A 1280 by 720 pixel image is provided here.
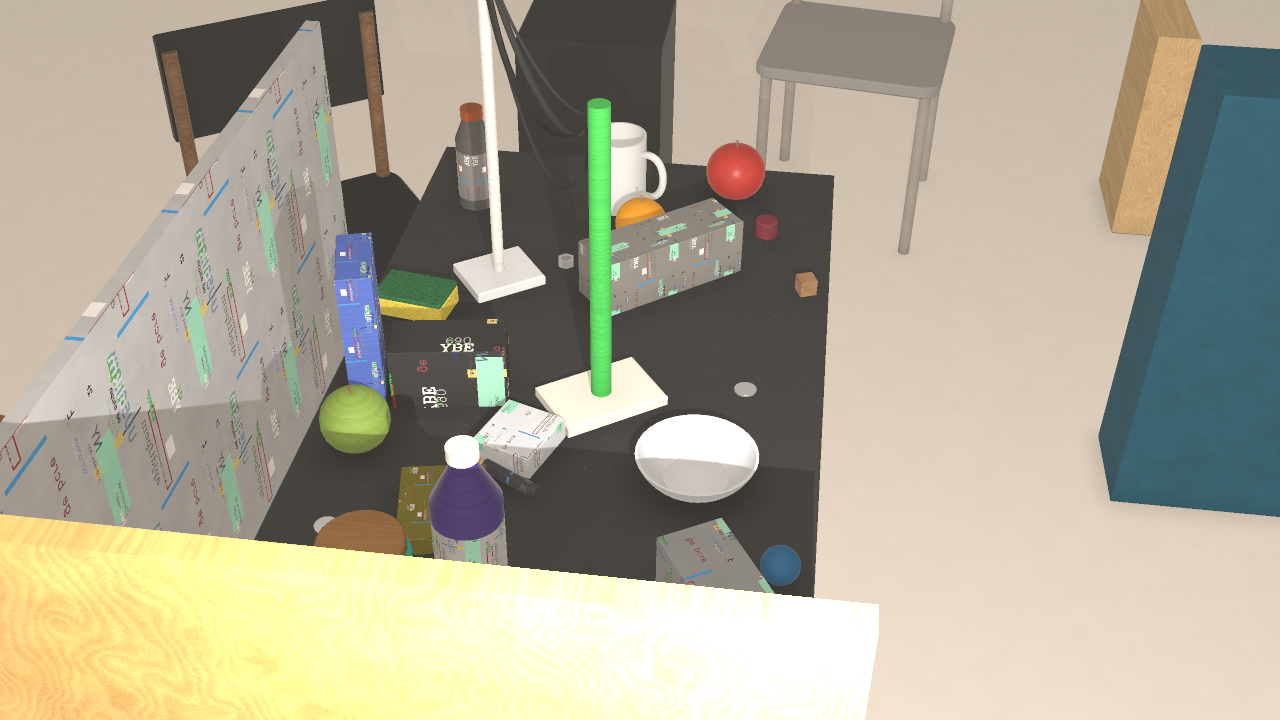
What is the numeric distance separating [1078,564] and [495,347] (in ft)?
5.247

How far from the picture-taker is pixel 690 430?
156.5 centimetres

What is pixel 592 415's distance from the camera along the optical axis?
1.595 meters

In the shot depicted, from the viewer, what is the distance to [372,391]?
5.074 ft

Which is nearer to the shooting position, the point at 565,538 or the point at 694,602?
the point at 694,602

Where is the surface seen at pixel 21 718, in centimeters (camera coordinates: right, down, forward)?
(-37.7, 21.9, 88.0)

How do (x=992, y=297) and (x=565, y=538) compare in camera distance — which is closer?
(x=565, y=538)

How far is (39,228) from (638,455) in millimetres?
2693

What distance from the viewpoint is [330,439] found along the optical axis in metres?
1.532

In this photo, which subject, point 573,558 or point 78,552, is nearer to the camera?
point 78,552

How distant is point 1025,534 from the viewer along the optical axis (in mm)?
2833

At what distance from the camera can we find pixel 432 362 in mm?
1588

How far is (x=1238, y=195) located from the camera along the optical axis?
246.7cm

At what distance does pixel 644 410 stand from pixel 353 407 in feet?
1.058

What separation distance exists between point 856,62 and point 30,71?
255.8cm

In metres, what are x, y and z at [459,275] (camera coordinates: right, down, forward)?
(-0.228, -0.107, 1.826)

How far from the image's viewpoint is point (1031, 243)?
3.679 meters
